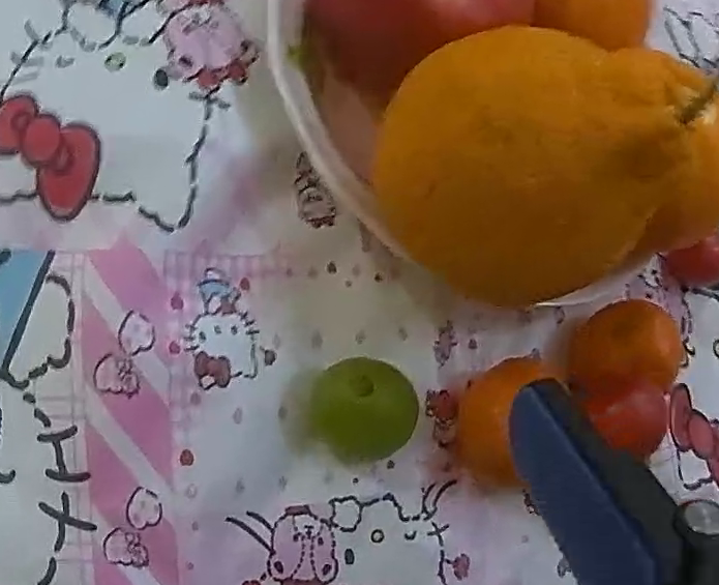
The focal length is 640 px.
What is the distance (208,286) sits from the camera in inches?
8.07

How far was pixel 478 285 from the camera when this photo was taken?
0.597 feet

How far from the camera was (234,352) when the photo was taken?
0.203 meters

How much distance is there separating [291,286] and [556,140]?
0.104 m

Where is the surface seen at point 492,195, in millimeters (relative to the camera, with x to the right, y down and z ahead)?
(35, -24, 161)

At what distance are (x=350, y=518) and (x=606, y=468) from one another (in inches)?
5.08

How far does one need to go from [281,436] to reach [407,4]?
0.484ft

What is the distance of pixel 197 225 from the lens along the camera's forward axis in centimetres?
20.5

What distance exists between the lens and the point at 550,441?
105 millimetres

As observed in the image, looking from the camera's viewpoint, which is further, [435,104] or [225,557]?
[225,557]

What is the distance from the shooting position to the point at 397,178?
17.7cm

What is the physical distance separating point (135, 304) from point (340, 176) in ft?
0.260

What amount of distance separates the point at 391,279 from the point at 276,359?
0.052 m

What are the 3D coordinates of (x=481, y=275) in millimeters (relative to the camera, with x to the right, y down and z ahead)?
(35, -4, 178)

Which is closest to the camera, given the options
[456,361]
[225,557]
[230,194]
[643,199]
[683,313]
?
[643,199]

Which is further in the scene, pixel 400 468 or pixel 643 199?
pixel 400 468

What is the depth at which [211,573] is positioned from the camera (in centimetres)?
18.6

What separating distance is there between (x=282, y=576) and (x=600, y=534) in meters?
0.134

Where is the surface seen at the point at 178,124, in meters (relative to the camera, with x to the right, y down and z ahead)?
(-0.062, -0.058, 0.208)

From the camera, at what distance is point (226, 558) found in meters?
0.189

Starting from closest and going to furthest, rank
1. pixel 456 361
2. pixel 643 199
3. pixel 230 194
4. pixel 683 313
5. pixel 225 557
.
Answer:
pixel 643 199 → pixel 225 557 → pixel 230 194 → pixel 456 361 → pixel 683 313

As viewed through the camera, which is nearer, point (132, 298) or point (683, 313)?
point (132, 298)

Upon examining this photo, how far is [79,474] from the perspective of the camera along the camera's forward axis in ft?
0.590
